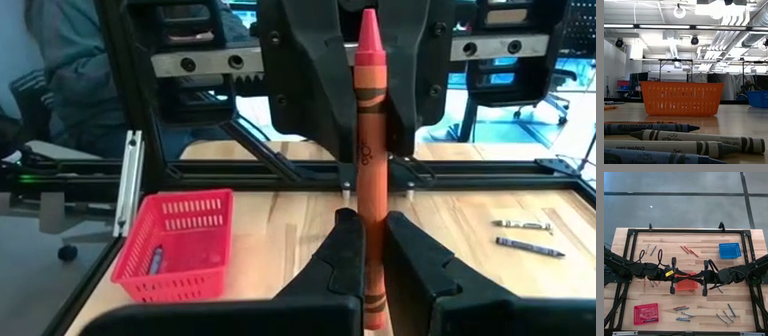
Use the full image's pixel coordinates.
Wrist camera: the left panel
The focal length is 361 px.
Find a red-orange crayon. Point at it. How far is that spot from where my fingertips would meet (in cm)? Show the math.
Where the fingertips would meet: pixel (380, 226), depth ≈ 10.9 cm
Red-orange crayon: pixel (367, 176), depth ≈ 9.6 cm
Ahead = object depth - fingertip depth = 9.6 - 10.9 = -1.3 cm
Right of the fingertips ≈ -0.5 cm
Down from the fingertips ≈ -1.6 cm
Distance = √(ahead² + right² + down²) = √((-1.3)² + (-0.5)² + (-1.6)²) = 2.1 cm
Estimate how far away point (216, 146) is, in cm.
71.9
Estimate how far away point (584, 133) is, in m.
2.995
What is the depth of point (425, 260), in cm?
7.3
